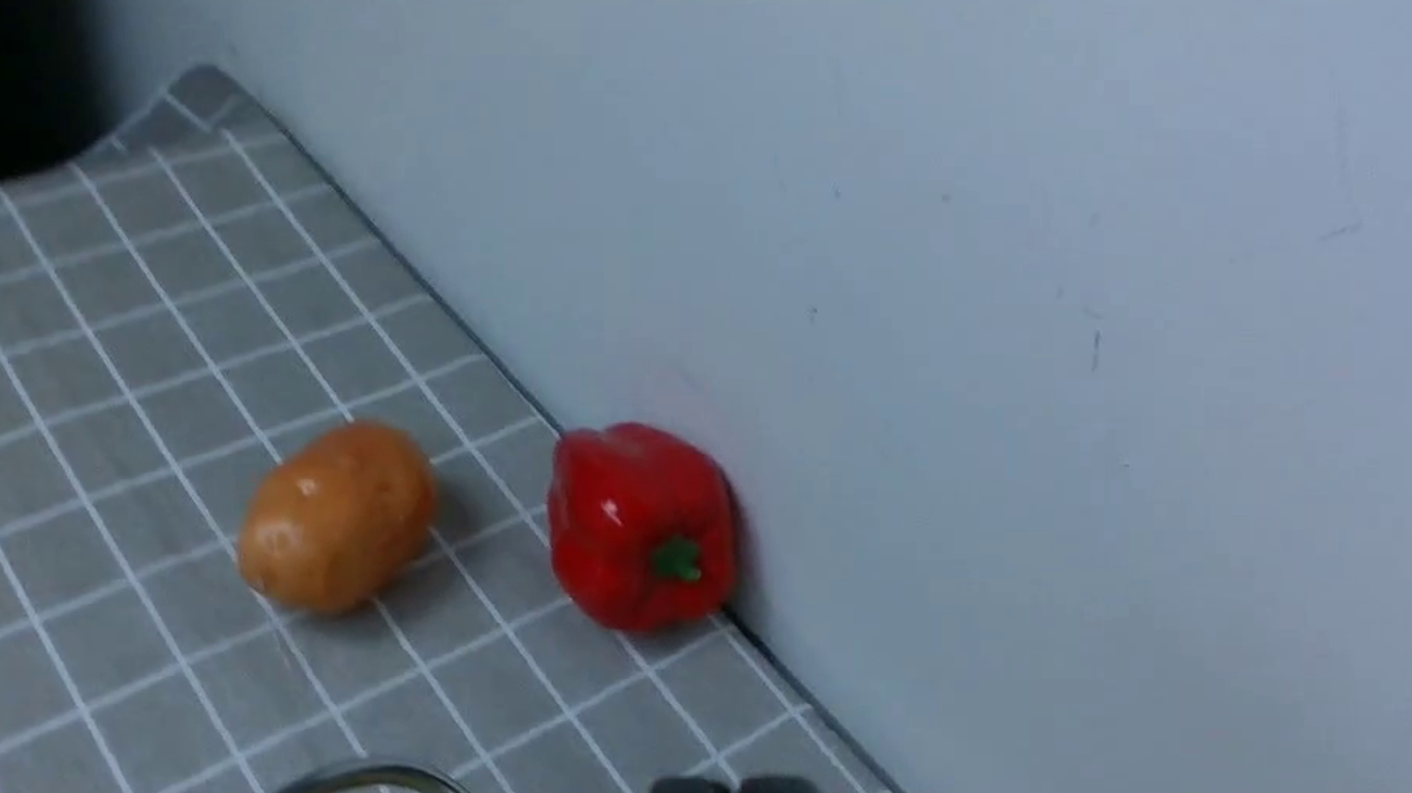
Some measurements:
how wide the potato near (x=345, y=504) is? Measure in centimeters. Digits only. 8
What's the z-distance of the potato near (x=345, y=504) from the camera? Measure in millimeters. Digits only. 541
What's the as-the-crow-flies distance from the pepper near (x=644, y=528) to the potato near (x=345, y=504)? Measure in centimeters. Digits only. 11
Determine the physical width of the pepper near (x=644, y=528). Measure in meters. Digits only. 0.07
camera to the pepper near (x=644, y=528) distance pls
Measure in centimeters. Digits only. 55
